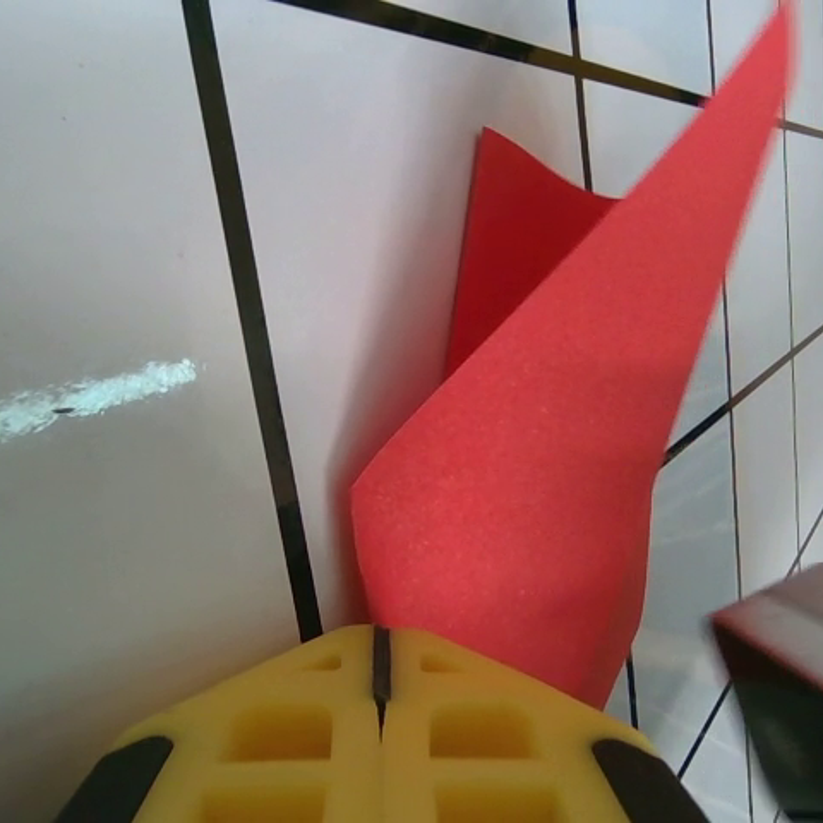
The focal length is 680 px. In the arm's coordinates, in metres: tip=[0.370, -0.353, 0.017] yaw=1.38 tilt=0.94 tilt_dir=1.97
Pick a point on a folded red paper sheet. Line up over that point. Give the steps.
Folded red paper sheet: at (547, 498)
Spot straight below the gripper: (345, 651)
Gap right in the picture: about 0.026 m
Gap up in the picture: about 0.021 m
Picture right, in the arm's axes = (cos(yaw), sin(yaw)) = (cos(1.38), sin(1.38)) = (0.190, 0.982)
Picture up, in the arm's axes = (-sin(yaw), cos(yaw)) = (-0.982, 0.190)
Move = gap right * picture right + gap up * picture up = 0.026 * (0.190, 0.982) + 0.021 * (-0.982, 0.190) = (-0.016, 0.030) m
Target = tip + move = (0.370, -0.353) + (-0.016, 0.030) = (0.354, -0.323) m
Distance to move = sqrt((-0.016)^2 + 0.030^2) = 0.034 m
Already lined up (within 0.02 m)? 0.034 >= 0.02, so no
